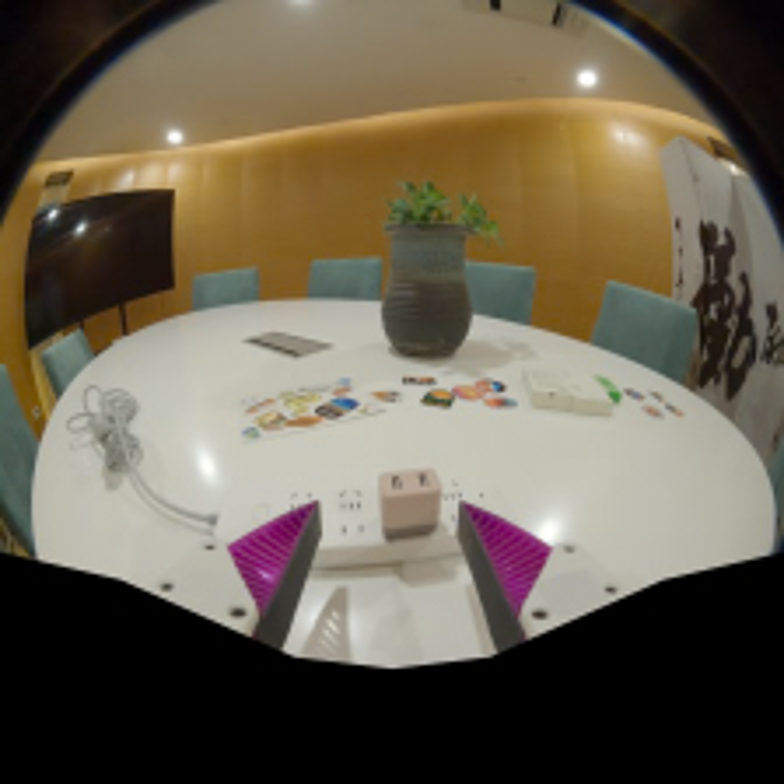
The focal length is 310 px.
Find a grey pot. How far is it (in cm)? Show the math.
Location: (425, 313)
Opposite edges: (390, 290), (467, 290)
Size in the image = 467 − 390 = 77 px
Real size ≈ 15.6 cm
Depth = focal length × real size ÷ size in the image = 310 × 15.6 ÷ 77 = 62.8 cm
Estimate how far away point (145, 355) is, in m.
0.758
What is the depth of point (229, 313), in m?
1.374
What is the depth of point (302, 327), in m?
0.958
